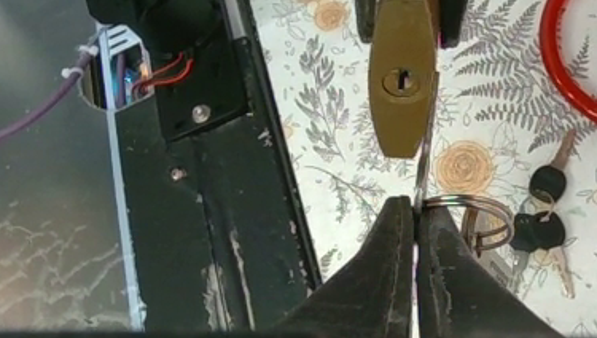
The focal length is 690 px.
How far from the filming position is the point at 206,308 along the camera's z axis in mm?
486

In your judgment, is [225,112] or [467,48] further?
[225,112]

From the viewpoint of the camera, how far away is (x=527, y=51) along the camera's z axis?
46.7cm

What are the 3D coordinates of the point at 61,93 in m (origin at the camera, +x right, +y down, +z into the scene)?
(-0.195, -0.065, 0.619)

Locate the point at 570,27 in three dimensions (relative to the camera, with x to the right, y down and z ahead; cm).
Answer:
(19.3, -10.0, 46.1)

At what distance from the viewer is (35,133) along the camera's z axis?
61.6 cm

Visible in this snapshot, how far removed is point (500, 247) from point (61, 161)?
1.180ft

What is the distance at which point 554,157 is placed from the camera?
1.414ft

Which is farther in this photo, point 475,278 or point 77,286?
point 77,286

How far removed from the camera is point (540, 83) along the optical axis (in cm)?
45.4

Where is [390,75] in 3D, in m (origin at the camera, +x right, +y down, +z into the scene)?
(0.023, -0.023, 0.168)

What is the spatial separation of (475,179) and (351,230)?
0.090 meters

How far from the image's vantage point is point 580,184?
417mm

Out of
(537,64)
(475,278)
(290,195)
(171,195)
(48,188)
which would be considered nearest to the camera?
(475,278)

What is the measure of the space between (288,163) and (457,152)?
12.7 centimetres

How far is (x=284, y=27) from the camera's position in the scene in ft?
1.844

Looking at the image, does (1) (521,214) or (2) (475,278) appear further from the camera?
(1) (521,214)

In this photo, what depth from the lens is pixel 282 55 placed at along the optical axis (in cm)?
55.1

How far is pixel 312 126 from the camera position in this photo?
0.513 metres

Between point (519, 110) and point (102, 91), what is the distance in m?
0.347

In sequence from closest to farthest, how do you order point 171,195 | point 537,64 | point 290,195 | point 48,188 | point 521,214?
point 521,214
point 537,64
point 290,195
point 171,195
point 48,188

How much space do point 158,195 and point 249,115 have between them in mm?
89

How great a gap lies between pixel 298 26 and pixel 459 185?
19.5 centimetres
